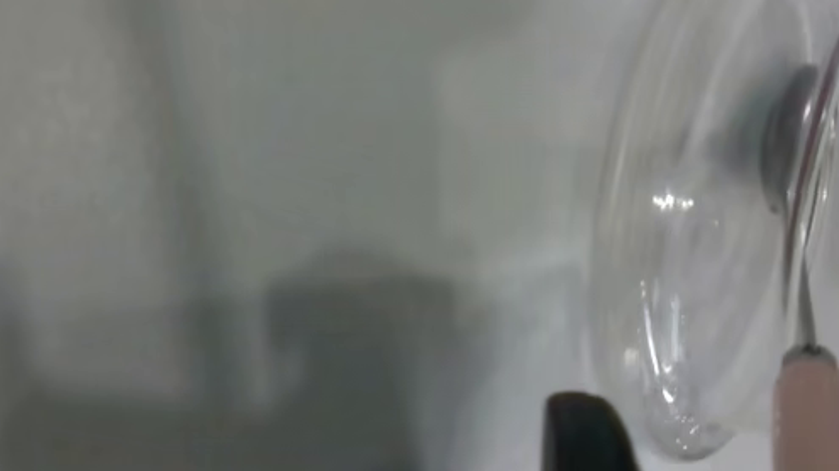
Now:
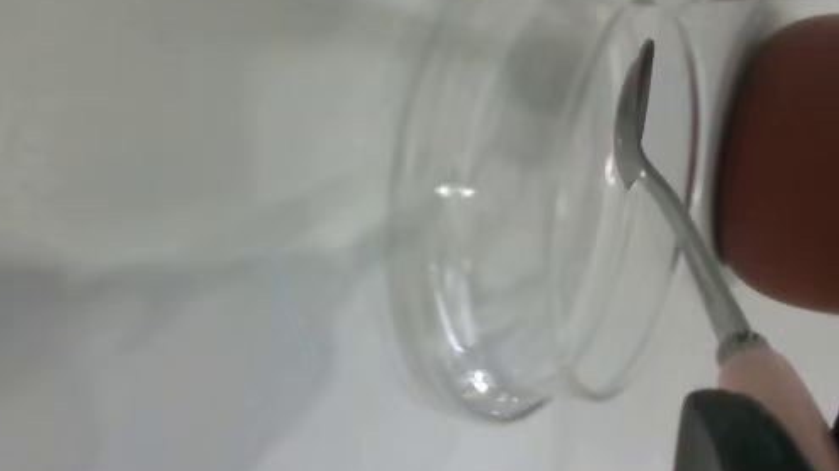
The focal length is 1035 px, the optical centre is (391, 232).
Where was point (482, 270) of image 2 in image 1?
[689, 283]
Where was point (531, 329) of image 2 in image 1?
[725, 353]
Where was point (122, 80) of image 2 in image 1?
[370, 30]
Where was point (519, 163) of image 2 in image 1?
[735, 163]
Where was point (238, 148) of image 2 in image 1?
[474, 122]
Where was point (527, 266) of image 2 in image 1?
[729, 282]
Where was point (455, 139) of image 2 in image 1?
[679, 130]
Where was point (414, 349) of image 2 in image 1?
[617, 370]
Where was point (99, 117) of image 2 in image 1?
[342, 73]
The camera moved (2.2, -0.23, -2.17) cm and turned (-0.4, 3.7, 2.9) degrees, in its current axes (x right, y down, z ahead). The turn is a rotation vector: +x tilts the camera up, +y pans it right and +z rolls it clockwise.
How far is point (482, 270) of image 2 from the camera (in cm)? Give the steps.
Match in image 1: (689, 283)
Lens distortion: small
Corrected for the turn = (689, 283) rotated by (0.4, -3.7, -2.9) degrees = (620, 262)
Parallax in x = 620 - 482 = 138 px
Pixels from centre = 620 - 391 = 229 px
Depth = (focal length * move right - pixels from centre * move ahead) / parallax = (1035 * 2.2 - 229 * (-2.17)) / 138 = (2277 - (-496.93)) / 138 = 2773.93 / 138 = 20.1 cm
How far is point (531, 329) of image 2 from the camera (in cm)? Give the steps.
Match in image 1: (725, 353)
Lens distortion: small
Corrected for the turn = (725, 353) rotated by (0.4, -3.7, -2.9) degrees = (658, 328)
Parallax in x = 658 - 531 = 127 px
Pixels from centre = 658 - 391 = 267 px
Depth = (focal length * move right - pixels from centre * move ahead) / parallax = (1035 * 2.2 - 267 * (-2.17)) / 127 = (2277 - (-579.39)) / 127 = 2856.39 / 127 = 22.5 cm
